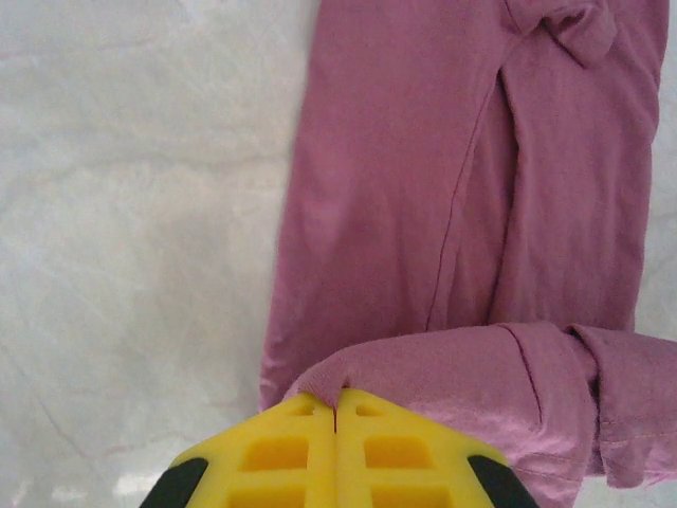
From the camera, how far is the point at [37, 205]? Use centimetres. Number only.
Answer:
15.9
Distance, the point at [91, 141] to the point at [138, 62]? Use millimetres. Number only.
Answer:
37
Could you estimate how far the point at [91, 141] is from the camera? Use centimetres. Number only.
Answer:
16.4
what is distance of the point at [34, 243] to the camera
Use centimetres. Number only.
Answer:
15.9
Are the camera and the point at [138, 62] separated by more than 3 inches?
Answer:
Yes.
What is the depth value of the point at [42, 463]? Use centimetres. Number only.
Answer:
16.3
